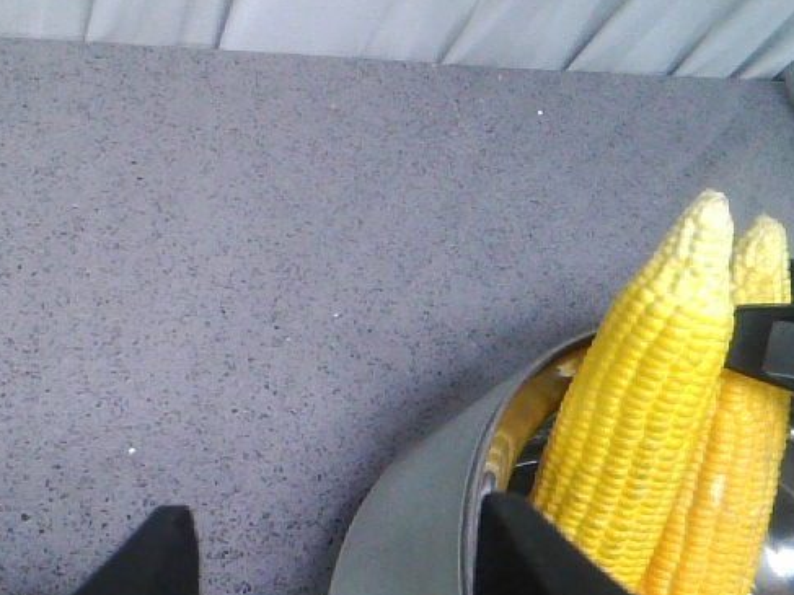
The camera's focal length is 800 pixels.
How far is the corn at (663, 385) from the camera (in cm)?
26.3
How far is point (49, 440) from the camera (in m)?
0.34
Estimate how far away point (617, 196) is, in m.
0.59
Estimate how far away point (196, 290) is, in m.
0.41
